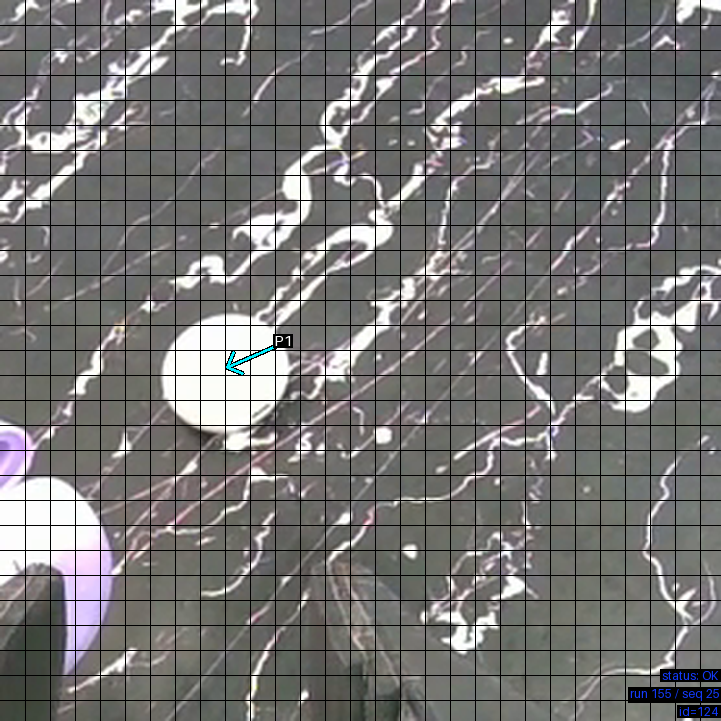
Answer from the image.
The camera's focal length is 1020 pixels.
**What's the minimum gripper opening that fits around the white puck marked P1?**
0.049 metres

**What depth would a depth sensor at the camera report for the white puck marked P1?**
0.396 metres

